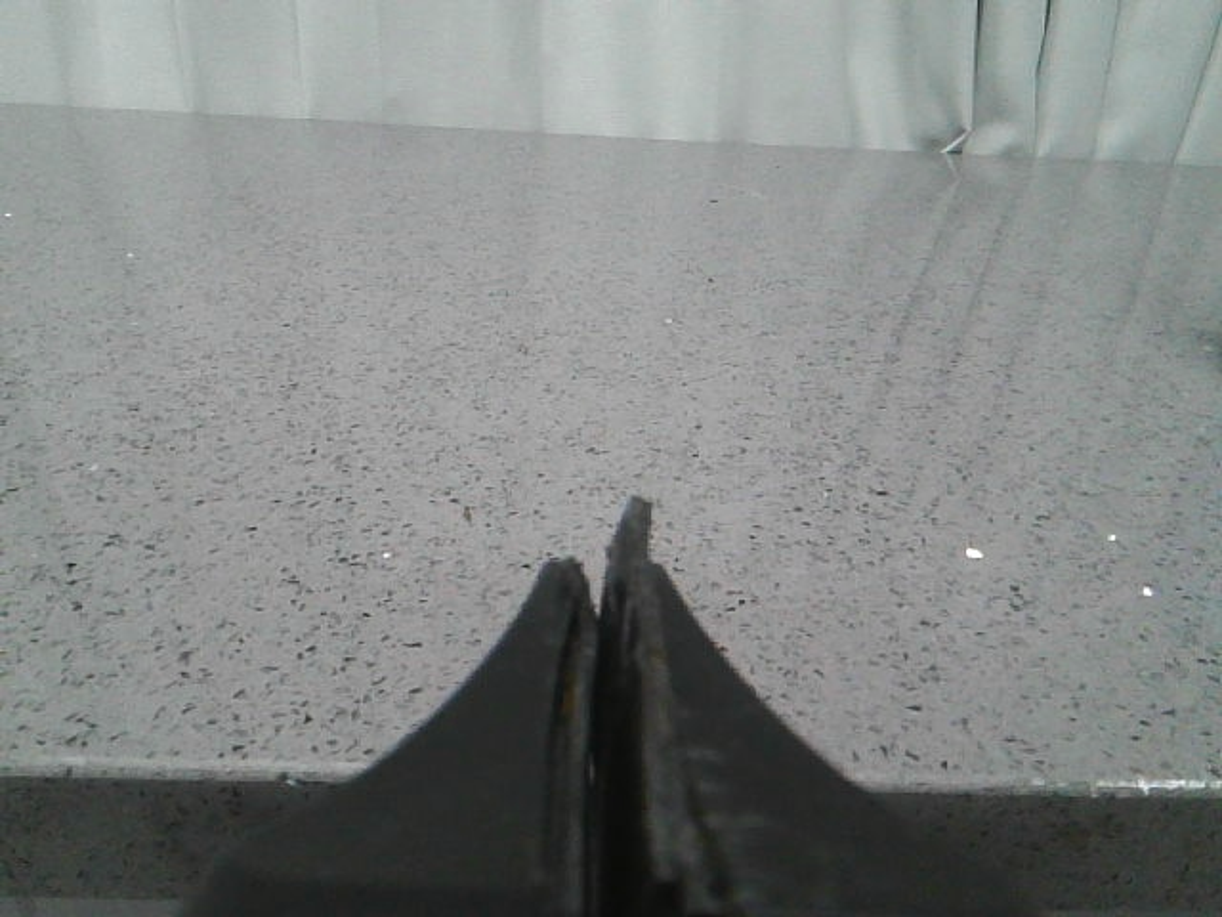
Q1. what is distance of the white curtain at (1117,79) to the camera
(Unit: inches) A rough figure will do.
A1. 29

